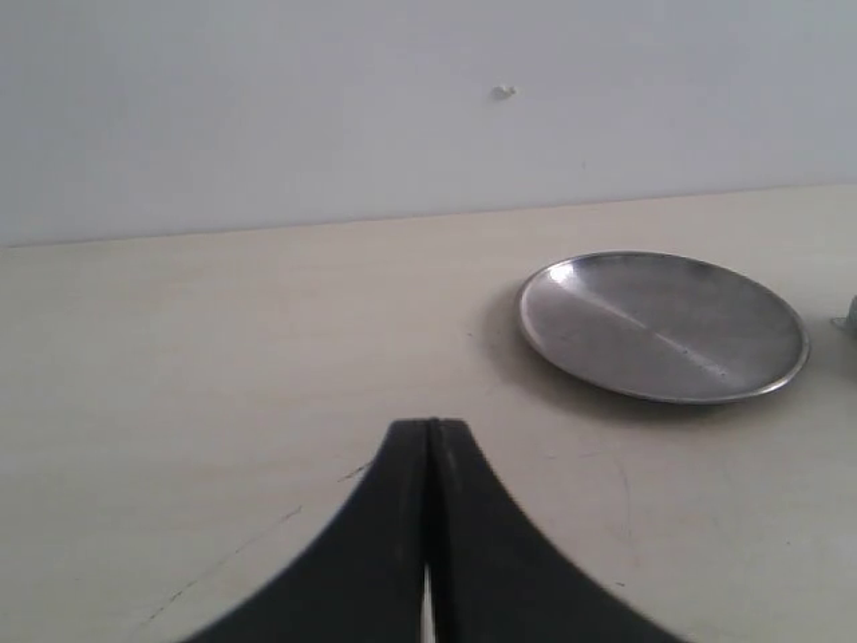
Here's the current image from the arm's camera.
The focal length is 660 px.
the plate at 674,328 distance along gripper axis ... 35.8cm
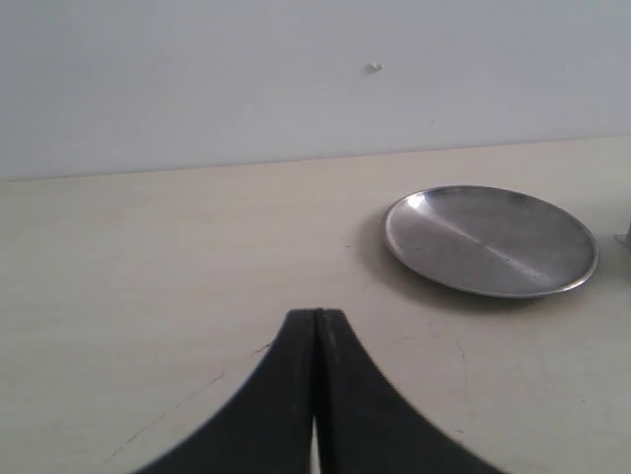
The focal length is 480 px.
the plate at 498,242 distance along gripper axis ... 35.8cm
